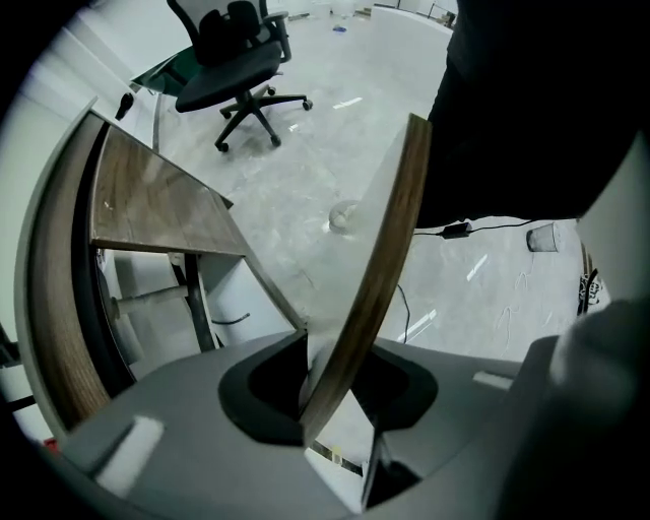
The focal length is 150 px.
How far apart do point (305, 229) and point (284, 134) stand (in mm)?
582

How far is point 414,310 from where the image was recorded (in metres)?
0.616

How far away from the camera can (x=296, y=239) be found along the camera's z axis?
26.51 inches

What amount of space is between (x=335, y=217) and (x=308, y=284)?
31.8 centimetres

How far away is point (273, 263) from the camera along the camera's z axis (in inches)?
26.45

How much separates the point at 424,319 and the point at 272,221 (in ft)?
2.756

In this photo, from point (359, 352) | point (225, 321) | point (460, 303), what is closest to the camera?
point (359, 352)

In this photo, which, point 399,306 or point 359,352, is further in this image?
point 399,306

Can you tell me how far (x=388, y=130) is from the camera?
0.692 meters

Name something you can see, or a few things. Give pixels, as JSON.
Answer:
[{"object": "black office chair", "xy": [235, 61]}, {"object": "cabinet door", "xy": [386, 254]}]

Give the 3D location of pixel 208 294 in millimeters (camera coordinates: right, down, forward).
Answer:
(-411, 134, 472)

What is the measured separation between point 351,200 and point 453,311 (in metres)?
0.740

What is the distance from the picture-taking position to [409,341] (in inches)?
23.97

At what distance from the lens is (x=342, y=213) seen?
667mm

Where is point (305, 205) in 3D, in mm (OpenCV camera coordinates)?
(-81, -236, 682)

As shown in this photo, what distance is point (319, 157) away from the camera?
69.6cm

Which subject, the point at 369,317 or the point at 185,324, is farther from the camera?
the point at 185,324

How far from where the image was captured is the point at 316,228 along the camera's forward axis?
67.2 cm
